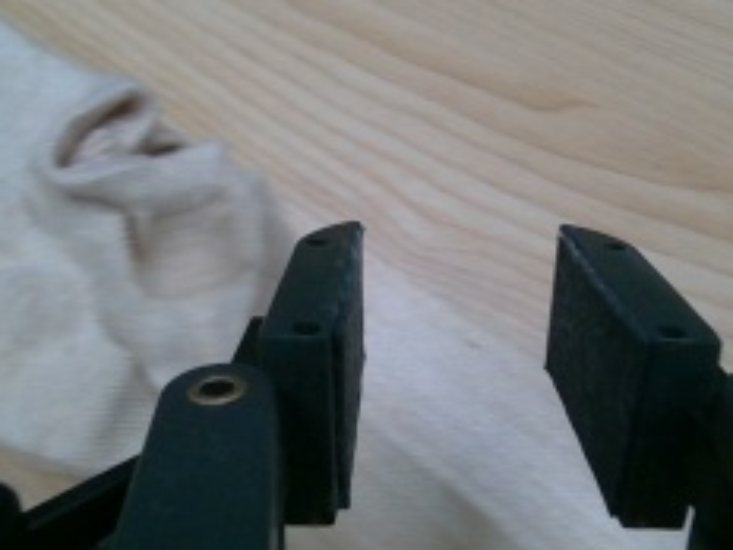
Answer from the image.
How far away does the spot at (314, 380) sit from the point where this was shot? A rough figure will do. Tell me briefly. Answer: 7 cm.
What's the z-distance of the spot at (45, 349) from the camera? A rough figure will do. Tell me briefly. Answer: 14 cm from the camera.
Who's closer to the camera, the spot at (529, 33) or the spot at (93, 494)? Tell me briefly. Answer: The spot at (93, 494), it seems.
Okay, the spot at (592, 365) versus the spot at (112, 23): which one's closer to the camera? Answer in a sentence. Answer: That would be the spot at (592, 365).
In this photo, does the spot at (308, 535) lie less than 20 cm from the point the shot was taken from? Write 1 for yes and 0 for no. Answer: 1
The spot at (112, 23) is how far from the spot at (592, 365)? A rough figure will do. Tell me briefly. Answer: About 19 cm apart.
